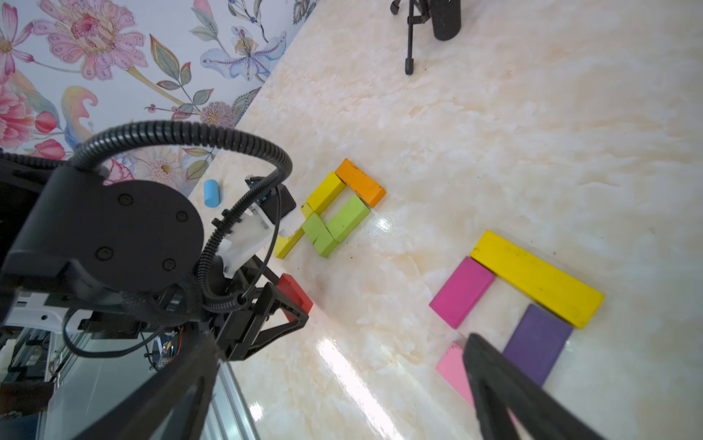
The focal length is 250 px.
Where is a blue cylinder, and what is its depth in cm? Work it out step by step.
Location: (211, 193)
Opposite edges: (212, 179), (212, 207)
Apparent span = 207 − 179 = 28 px
True span ≈ 6.6 cm
Distance = focal length × true span ÷ apparent span = 250 × 6.6 ÷ 28 = 58.9 cm
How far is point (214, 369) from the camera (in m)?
0.095
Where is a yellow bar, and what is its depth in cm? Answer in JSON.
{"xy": [536, 278], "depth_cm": 21.0}
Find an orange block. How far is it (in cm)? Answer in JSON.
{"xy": [360, 181], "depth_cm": 35.0}
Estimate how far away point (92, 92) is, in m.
0.508
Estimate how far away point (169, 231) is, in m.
0.129
